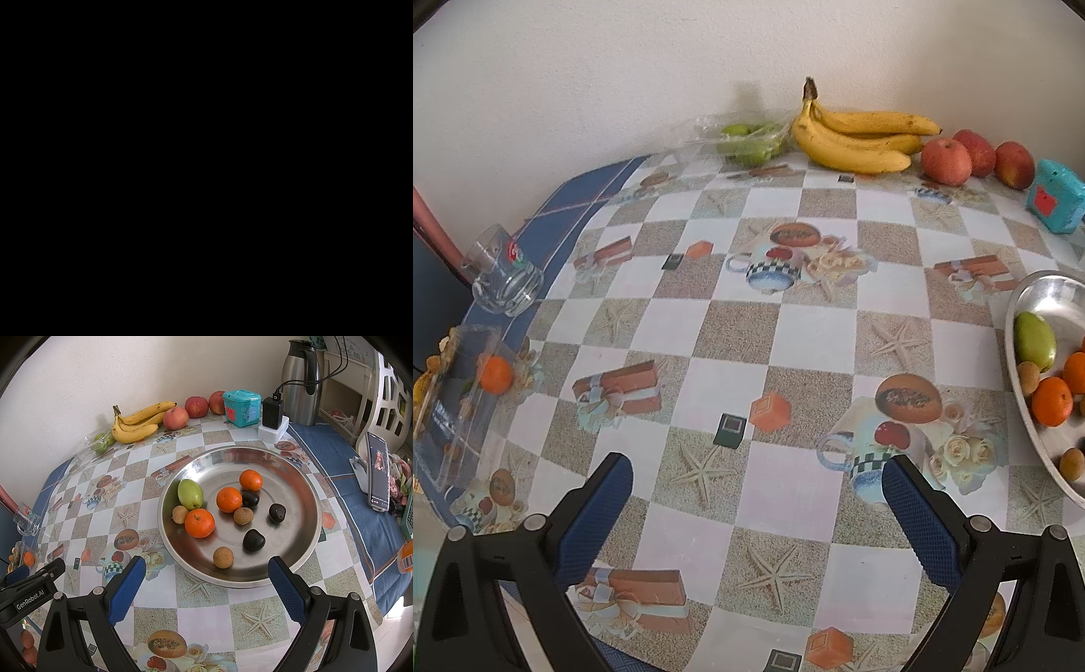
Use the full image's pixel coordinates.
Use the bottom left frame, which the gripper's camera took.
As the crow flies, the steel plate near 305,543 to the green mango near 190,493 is 17 centimeters.
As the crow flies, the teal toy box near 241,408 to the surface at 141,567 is 37 centimeters.
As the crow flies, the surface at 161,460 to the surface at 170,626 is 32 centimeters.
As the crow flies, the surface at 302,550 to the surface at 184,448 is 31 centimeters.
